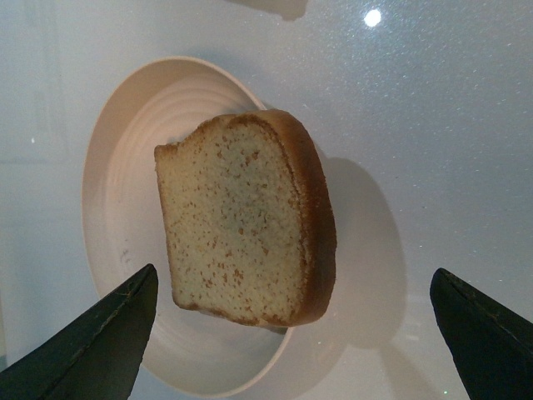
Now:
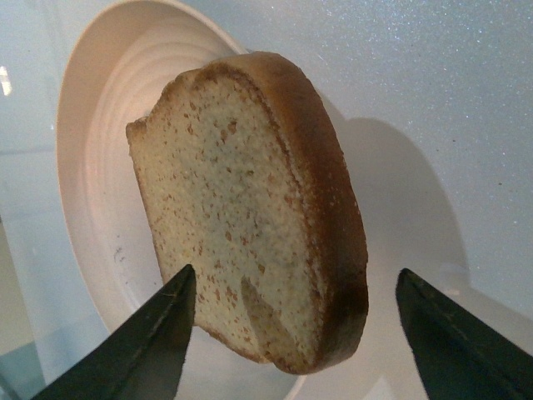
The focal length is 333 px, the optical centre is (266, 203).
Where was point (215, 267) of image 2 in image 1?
[226, 255]
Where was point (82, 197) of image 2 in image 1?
[99, 204]
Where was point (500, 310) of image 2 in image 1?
[424, 295]
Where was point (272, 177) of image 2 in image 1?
[281, 188]
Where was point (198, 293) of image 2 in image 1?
[207, 280]
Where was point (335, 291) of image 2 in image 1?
[316, 260]
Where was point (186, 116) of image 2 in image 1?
[217, 145]
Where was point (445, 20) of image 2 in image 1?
[393, 100]
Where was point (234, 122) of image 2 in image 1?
[256, 152]
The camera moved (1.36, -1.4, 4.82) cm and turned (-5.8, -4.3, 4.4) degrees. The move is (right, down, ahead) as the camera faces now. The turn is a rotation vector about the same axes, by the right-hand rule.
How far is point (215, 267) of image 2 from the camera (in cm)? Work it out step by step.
Match in image 1: (226, 255)
Lens distortion: small
Corrected for the turn = (226, 255) rotated by (5.8, 4.3, -4.4) degrees = (254, 223)
Disparity in y = 223 − 267 = -44 px
Pixels from centre = 223 − 203 = 20 px
Depth = (focal length × move down − pixels from centre × move ahead) / disparity = (333 × (-1.4) − 20 × 4.82) / (-44) = (-466.2 − 96.4) / (-44) = -562.6 / (-44) = 12.8 cm
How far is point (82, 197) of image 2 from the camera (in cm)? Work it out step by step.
Match in image 1: (99, 204)
Lens distortion: small
Corrected for the turn = (99, 204) rotated by (5.8, 4.3, -4.4) degrees = (128, 182)
Disparity in x = 128 − 82 = 46 px
Pixels from centre = 128 − 266 = -138 px
Depth = (focal length × move right − pixels from centre × move ahead) / disparity = (333 × 1.36 − (-138) × 4.82) / 46 = (452.88 − (-665.16)) / 46 = 1118.04 / 46 = 24.3 cm
